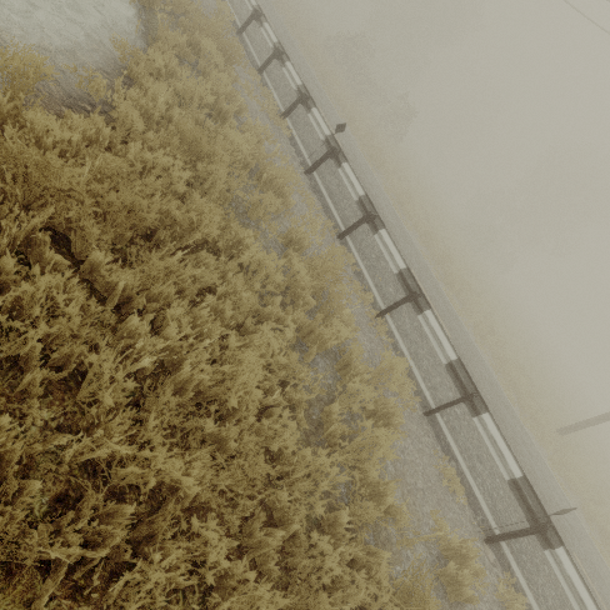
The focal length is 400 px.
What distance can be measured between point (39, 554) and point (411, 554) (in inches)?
164

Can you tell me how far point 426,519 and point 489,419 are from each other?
7.55 ft

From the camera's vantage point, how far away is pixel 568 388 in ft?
113

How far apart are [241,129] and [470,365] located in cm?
833

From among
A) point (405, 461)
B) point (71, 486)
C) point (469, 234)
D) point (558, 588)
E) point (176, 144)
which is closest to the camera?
point (71, 486)

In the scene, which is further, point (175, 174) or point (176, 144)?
point (176, 144)

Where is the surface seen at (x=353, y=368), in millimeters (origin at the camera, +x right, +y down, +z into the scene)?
(614, 828, 5356)

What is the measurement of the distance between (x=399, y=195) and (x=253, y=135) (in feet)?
45.8

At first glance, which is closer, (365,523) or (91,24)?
(365,523)

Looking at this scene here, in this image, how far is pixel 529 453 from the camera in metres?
11.1

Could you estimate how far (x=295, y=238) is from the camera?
21.8 feet

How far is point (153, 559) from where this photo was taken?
228cm

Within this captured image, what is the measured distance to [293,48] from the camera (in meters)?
18.4

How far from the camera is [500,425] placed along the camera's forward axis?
399 inches

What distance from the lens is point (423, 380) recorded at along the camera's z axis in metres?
7.85

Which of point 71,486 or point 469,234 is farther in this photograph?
point 469,234

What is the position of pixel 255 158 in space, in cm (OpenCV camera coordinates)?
(-90, -264, 710)

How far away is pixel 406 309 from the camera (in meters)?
9.42

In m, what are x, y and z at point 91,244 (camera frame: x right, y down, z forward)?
(-1.89, -0.54, 3.37)

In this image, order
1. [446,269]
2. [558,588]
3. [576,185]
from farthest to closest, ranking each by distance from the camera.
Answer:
[576,185] > [446,269] > [558,588]

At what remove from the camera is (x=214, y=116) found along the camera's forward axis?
6.99 metres
